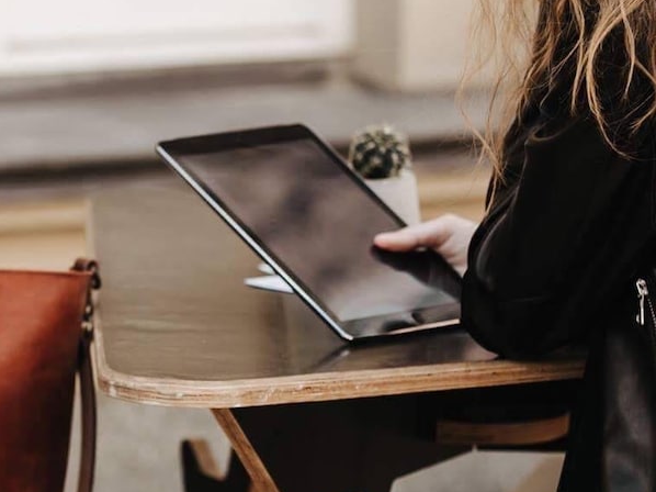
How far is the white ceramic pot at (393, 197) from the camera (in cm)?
452.3
